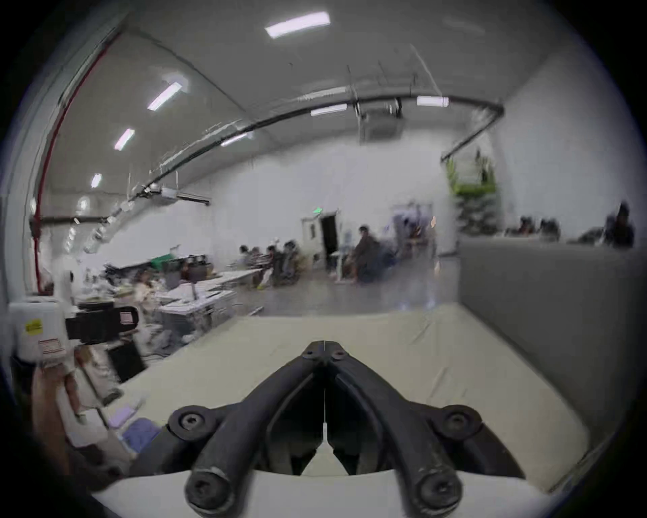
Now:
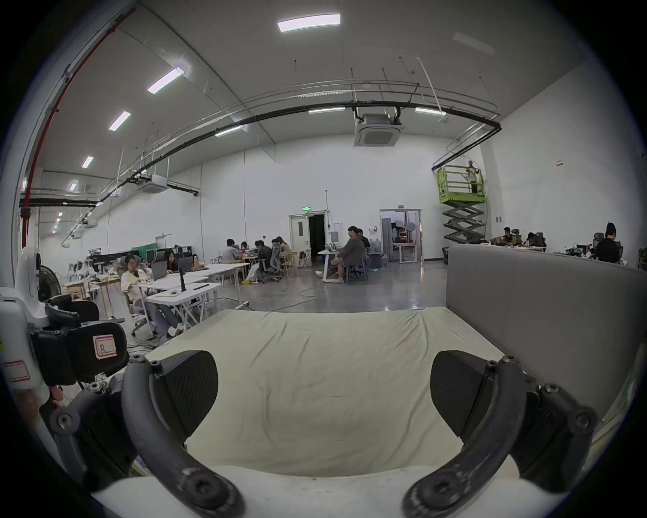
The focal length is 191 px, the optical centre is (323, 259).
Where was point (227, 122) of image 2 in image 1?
[231, 131]
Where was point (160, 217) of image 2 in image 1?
[173, 228]
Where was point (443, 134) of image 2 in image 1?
[449, 123]
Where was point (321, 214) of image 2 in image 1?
[332, 216]
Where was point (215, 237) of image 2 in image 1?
[228, 245]
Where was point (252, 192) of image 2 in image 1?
[262, 198]
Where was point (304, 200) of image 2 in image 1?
[314, 202]
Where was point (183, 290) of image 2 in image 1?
[195, 299]
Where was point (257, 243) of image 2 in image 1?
[270, 248]
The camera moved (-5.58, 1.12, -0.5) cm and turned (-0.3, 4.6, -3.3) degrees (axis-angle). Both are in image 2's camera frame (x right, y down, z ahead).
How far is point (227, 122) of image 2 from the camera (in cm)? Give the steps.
Same point in image 1: (231, 131)
Lens distortion: too large to triangulate
Depth ≈ 461.4 cm
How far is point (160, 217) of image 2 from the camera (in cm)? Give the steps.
Same point in image 1: (173, 228)
Lens distortion: too large to triangulate
Depth ≈ 797.8 cm
